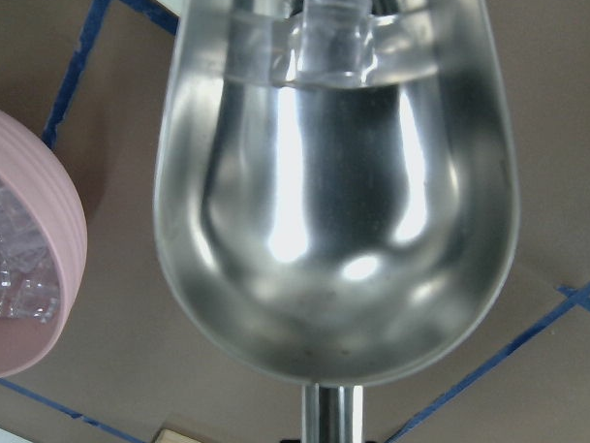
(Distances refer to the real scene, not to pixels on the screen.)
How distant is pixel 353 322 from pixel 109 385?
15.01 inches

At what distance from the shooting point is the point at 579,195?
30.7cm

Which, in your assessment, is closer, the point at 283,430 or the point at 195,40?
the point at 195,40

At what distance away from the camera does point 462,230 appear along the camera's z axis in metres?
0.156

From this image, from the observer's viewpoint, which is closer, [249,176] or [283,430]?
[249,176]

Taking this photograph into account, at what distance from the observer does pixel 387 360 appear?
0.129 m

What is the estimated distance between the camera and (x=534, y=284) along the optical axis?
346 millimetres

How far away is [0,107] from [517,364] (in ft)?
1.477

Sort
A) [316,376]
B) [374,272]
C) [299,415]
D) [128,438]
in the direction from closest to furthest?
[316,376] < [374,272] < [299,415] < [128,438]

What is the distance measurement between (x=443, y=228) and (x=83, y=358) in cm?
38.5

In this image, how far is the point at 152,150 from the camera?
311 millimetres

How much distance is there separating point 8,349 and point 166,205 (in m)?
0.246

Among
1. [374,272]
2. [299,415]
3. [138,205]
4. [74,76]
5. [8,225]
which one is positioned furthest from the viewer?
[299,415]

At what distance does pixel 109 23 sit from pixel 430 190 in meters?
0.225

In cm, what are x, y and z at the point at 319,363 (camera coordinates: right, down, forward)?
(0.7, 4.0, 12.7)

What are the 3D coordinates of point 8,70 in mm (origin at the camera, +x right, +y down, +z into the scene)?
(-187, -99, 290)

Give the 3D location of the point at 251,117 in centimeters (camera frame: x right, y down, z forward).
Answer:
(-1.6, -3.8, 16.3)

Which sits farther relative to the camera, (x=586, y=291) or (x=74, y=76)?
(x=586, y=291)

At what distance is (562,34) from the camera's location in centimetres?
25.9

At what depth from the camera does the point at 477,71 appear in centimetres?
18.2

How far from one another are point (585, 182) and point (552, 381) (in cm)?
19.3

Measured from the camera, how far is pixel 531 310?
0.358 metres

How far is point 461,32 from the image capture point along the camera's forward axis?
178mm
